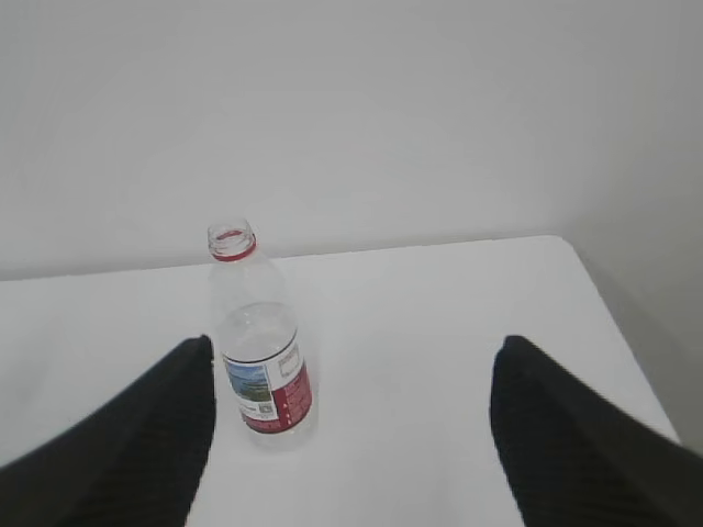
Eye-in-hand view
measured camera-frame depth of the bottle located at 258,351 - 0.389 m
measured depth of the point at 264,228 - 0.674 m
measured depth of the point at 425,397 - 0.489 m
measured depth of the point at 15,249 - 0.684 m
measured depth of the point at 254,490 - 0.434 m
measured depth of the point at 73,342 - 0.578 m
